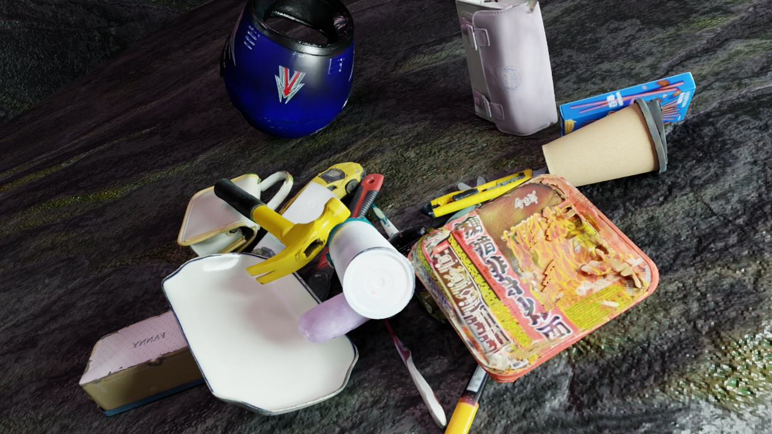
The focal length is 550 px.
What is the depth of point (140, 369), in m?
0.633
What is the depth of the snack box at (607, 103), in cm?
72.3
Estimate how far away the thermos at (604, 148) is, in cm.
67.5
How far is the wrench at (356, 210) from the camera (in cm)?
74.7
